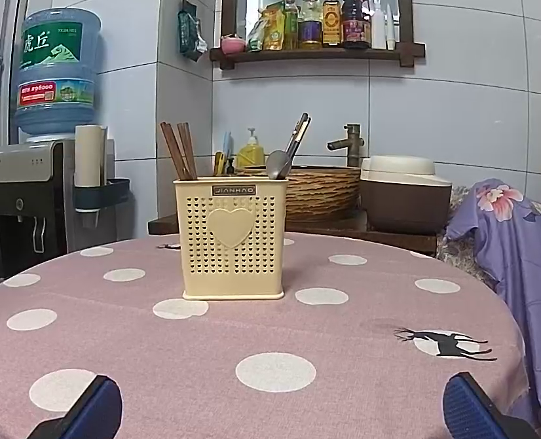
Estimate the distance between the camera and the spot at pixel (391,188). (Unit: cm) 92.2 centimeters
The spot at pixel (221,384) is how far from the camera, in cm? 31.9 centimeters
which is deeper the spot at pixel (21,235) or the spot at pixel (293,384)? The spot at pixel (21,235)
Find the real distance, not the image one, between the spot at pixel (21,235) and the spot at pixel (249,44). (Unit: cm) 99.9 centimeters
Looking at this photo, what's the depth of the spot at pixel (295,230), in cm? 103.1 centimeters
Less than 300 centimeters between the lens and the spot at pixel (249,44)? Yes
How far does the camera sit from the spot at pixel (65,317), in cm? 44.7 centimeters
